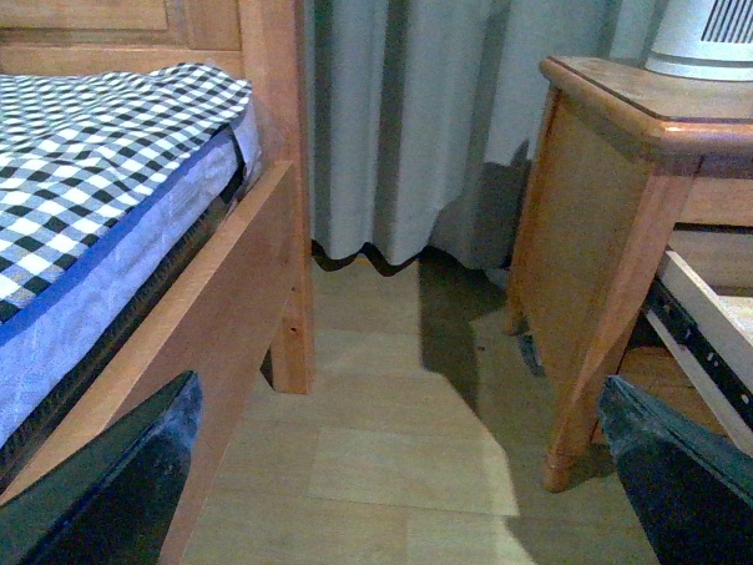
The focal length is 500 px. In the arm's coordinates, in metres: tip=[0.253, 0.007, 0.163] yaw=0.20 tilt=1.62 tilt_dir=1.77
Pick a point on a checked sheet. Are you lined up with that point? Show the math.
Checked sheet: pixel (69, 169)
Going straight down, the gripper lands: below the image
Offset right in the image ≈ -0.172 m
Offset up in the image ≈ 0.204 m
Image right, in the arm's axes = (cos(yaw), sin(yaw)) = (cos(0.20), sin(0.20)) = (0.980, 0.199)
Image up, in the arm's axes = (-sin(yaw), cos(yaw)) = (-0.199, 0.980)
Move = offset right · image right + offset up · image up = -0.172 · (0.980, 0.199) + 0.204 · (-0.199, 0.980) = (-0.209, 0.166) m
Goal = tip + move = (0.253, 0.007) + (-0.209, 0.166) = (0.044, 0.173) m
Length of the move = √((-0.209)² + 0.166²) = 0.267 m
Lined up (within 0.02 m)? 0.267 ≥ 0.02, so no
